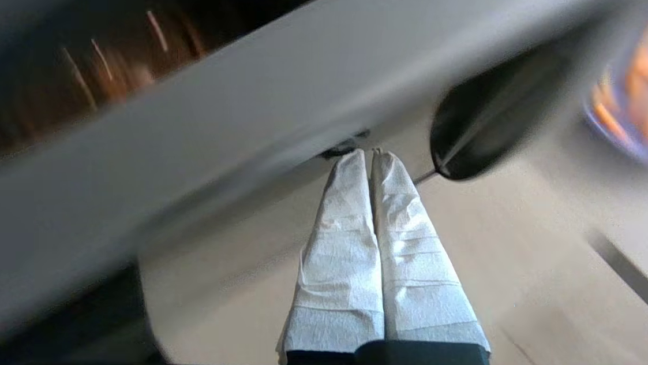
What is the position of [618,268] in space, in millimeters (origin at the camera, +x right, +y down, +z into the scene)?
(269, 79, 330)

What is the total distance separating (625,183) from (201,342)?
41.3 centimetres

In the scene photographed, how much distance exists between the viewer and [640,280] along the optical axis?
0.33 metres

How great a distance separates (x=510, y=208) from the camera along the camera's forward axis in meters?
0.31

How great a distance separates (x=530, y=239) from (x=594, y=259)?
7.8cm

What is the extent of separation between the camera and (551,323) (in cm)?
30.2

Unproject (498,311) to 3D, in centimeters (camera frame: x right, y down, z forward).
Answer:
(14.4, 10.6, 30.1)

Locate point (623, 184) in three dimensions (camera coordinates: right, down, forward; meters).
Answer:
(0.285, 0.002, 0.344)

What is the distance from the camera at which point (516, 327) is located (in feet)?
0.98

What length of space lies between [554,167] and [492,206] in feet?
0.22

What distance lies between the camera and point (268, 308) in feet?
1.02

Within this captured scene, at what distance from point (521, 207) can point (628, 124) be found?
0.15 metres

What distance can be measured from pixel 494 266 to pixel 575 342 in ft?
0.31

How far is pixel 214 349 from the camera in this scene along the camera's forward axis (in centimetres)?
31.1

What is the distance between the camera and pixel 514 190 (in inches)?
12.32

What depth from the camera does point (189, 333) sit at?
1.023ft

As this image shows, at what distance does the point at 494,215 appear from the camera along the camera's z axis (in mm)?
312

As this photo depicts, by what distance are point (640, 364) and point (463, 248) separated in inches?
7.33
